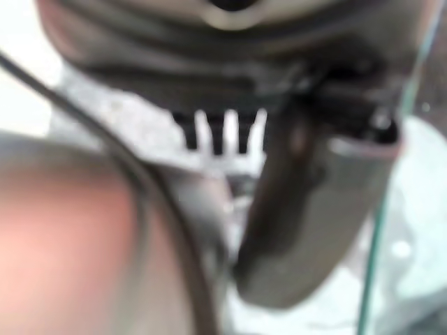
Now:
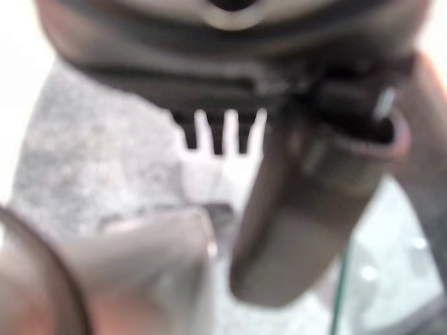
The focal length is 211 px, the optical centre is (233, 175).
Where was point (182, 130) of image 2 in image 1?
on the gripper
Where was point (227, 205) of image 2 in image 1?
[249, 173]
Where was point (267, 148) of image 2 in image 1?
on the gripper
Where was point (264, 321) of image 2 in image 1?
hidden
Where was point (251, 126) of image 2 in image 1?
on the gripper
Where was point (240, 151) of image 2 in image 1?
on the gripper
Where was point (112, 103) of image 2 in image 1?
hidden
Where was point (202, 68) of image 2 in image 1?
on the gripper
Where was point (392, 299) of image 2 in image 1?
[429, 267]
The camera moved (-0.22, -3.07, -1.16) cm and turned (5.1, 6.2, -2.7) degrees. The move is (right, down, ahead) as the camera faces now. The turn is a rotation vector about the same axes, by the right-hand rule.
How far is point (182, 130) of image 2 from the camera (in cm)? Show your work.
In image 1: it moves with the camera, so can't triangulate
Estimated depth ~ 16.0 cm
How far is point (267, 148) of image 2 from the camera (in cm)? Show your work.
In image 1: it moves with the camera, so can't triangulate
Estimated depth ~ 7.0 cm
